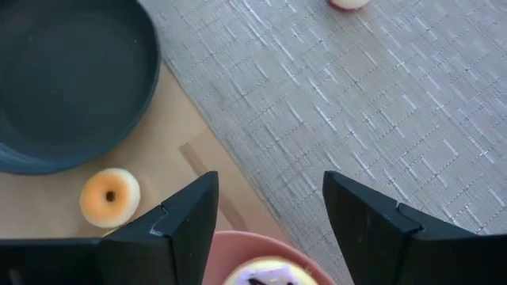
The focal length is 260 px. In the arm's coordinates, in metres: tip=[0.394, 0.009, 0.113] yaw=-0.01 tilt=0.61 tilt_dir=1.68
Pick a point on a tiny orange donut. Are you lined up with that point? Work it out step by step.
Tiny orange donut: pixel (109, 199)
Going straight down, the gripper lands at: (274, 196)
Gap right in the picture ≈ -0.141 m
Gap up in the picture ≈ -0.004 m
Picture right, in the arm's axes = (cos(yaw), sin(yaw)) = (cos(-0.01), sin(-0.01)) = (1.000, -0.010)
Picture up, in the arm's axes = (-sin(yaw), cos(yaw)) = (0.010, 1.000)
Move = gap right · picture right + gap up · picture up = -0.141 · (1.000, -0.010) + (-0.004) · (0.010, 1.000) = (-0.141, -0.003) m
New position = tip + move = (0.394, 0.009) + (-0.141, -0.003) = (0.253, 0.006) m
Distance to move = √((-0.141)² + (-0.003)²) = 0.141 m
Lined up (within 0.02 m)? 0.141 ≥ 0.02, so no
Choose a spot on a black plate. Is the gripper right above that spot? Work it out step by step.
Black plate: pixel (80, 55)
Going straight down, the gripper lands at: (274, 196)
Gap right in the picture ≈ -0.189 m
Gap up in the picture ≈ 0.135 m
Picture right, in the arm's axes = (cos(yaw), sin(yaw)) = (cos(-0.01), sin(-0.01)) = (1.000, -0.010)
Picture up, in the arm's axes = (-sin(yaw), cos(yaw)) = (0.010, 1.000)
Move = gap right · picture right + gap up · picture up = -0.189 · (1.000, -0.010) + 0.135 · (0.010, 1.000) = (-0.188, 0.137) m
New position = tip + move = (0.394, 0.009) + (-0.188, 0.137) = (0.206, 0.146) m
Distance to move = √((-0.188)² + 0.137²) = 0.233 m
Lined up (within 0.02 m)? 0.233 ≥ 0.02, so no
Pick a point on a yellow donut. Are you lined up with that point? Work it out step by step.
Yellow donut: pixel (268, 270)
Going straight down, the gripper lands at: (274, 196)
Gap right in the picture ≈ -0.005 m
Gap up in the picture ≈ -0.054 m
Picture right, in the arm's axes = (cos(yaw), sin(yaw)) = (cos(-0.01), sin(-0.01)) = (1.000, -0.010)
Picture up, in the arm's axes = (-sin(yaw), cos(yaw)) = (0.010, 1.000)
Move = gap right · picture right + gap up · picture up = -0.005 · (1.000, -0.010) + (-0.054) · (0.010, 1.000) = (-0.006, -0.054) m
New position = tip + move = (0.394, 0.009) + (-0.006, -0.054) = (0.388, -0.045) m
Distance to move = √((-0.006)² + (-0.054)²) = 0.054 m
Lined up (within 0.02 m)? 0.054 ≥ 0.02, so no
